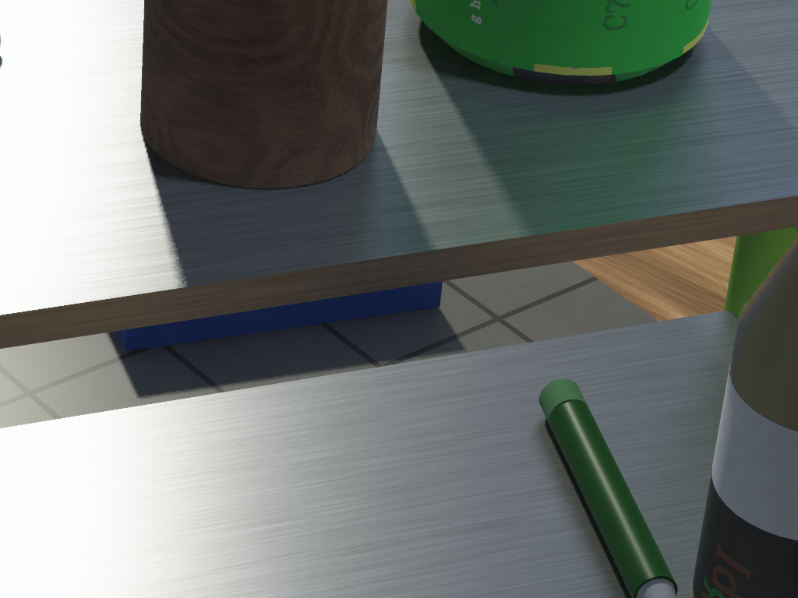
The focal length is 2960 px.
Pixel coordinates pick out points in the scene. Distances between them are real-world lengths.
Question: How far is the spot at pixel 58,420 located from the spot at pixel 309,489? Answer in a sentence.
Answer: The real-world distance between the spot at pixel 58,420 and the spot at pixel 309,489 is approximately 8.1 cm.

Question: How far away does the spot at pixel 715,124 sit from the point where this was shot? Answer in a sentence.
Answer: The camera's distance to the spot at pixel 715,124 comes out to 69.7 cm.

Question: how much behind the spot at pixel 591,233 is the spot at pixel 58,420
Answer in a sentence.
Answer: With the spot at pixel 591,233 set to zero depth, the spot at pixel 58,420 sits at 23.4 cm.

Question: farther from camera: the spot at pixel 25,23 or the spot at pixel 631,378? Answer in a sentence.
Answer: Comparing the spot at pixel 631,378 and the spot at pixel 25,23, the more distant object is the spot at pixel 631,378.

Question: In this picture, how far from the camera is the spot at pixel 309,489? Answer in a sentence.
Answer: The camera's distance to the spot at pixel 309,489 comes out to 87.2 cm.

